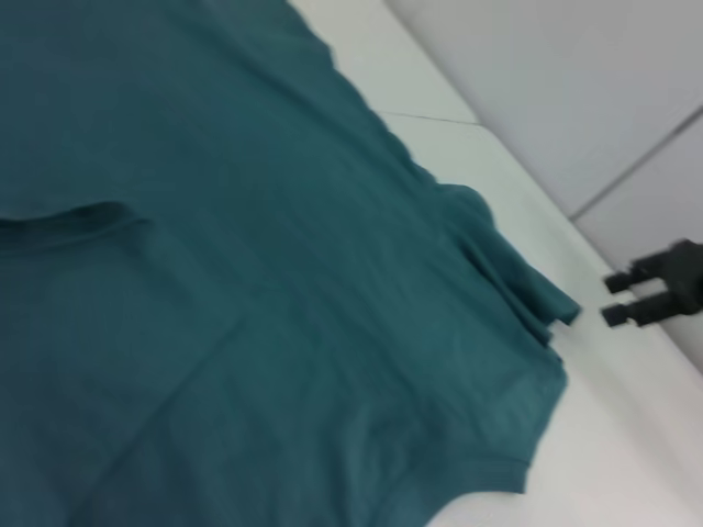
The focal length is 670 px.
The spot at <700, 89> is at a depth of 29.4 in.
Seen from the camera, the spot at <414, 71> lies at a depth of 33.9 in.
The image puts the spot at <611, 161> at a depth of 32.0 in.
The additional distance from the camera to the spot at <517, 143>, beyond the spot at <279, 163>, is 15.0 in.
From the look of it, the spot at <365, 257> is 19.3 in from the camera.
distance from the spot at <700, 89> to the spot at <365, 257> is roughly 19.4 in
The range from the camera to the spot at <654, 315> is 22.9 in.
